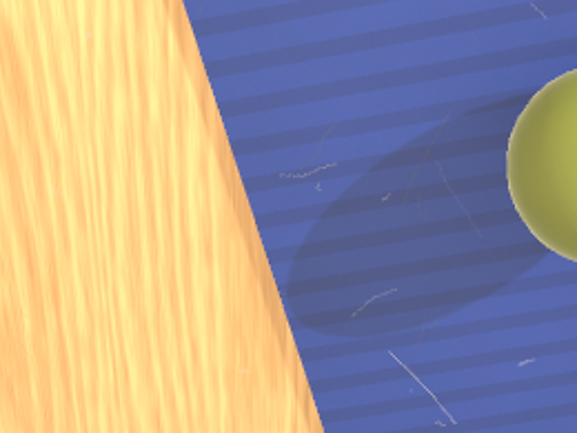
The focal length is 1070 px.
- i need the depth for the surface at column 231, row 383
[mm]
- 283 mm
- depth of the surface at column 380, row 349
[mm]
- 267 mm
- Estimate depth: the surface at column 373, row 38. [mm]
- 229 mm
- how far away is the surface at column 382, row 25 from the camera in this shot
[mm]
- 227 mm
- What's the depth to the surface at column 220, row 23 in mm?
- 234 mm
